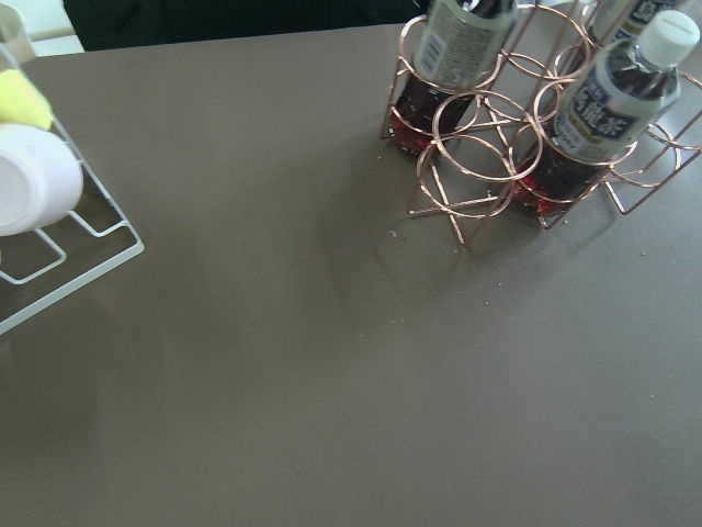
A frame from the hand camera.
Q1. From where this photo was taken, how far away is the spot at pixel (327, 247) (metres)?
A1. 0.454m

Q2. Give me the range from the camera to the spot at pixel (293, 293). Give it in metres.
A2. 0.434m

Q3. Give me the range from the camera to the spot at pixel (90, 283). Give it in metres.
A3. 0.416m

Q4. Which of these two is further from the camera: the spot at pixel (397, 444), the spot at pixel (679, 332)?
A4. the spot at pixel (679, 332)

